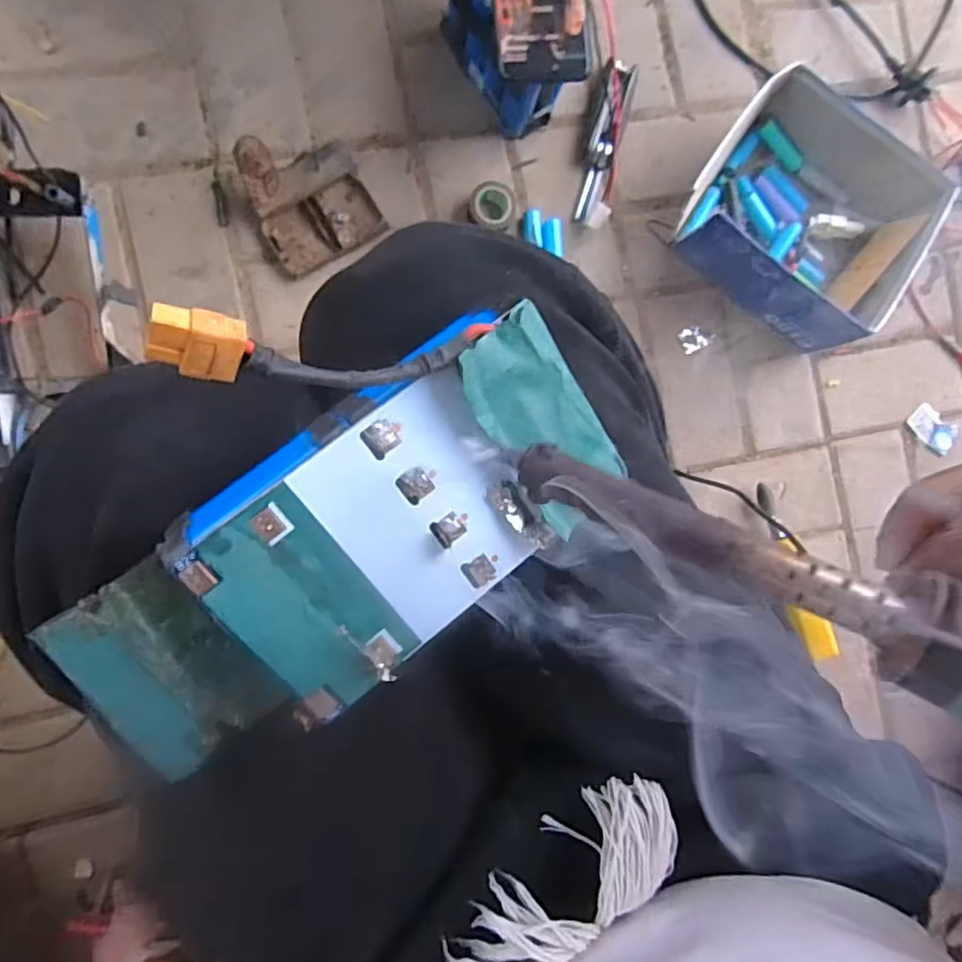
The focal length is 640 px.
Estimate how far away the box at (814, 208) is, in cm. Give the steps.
Opposite edges: (719, 142), (911, 285)
Actual size ~ 25.5 cm
Size in pixels = sqrt((911 - 719)**2 + (285 - 142)**2) = 239 px
Distance = focal length * actual size / size in pixels = 640 * 25.5 / 239 = 68.3 cm
